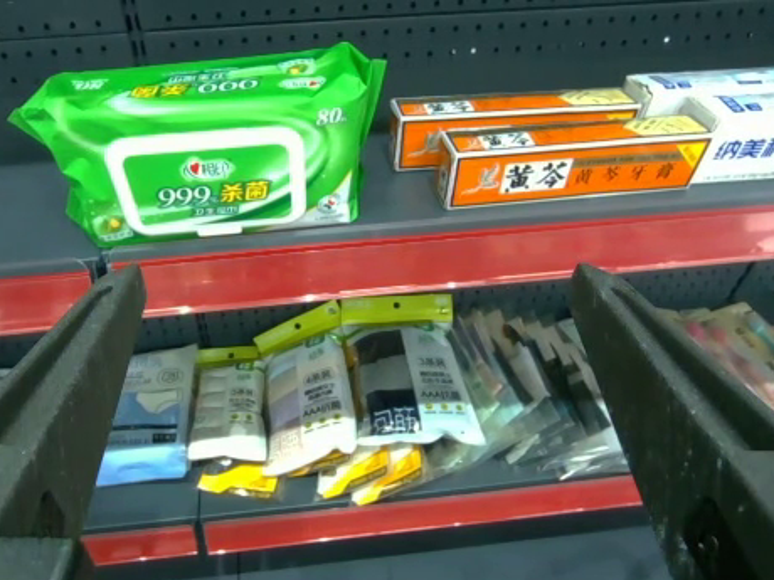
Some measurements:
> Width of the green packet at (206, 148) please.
About 10.9 centimeters across.
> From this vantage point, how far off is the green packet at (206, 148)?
It's 31.6 centimeters away.
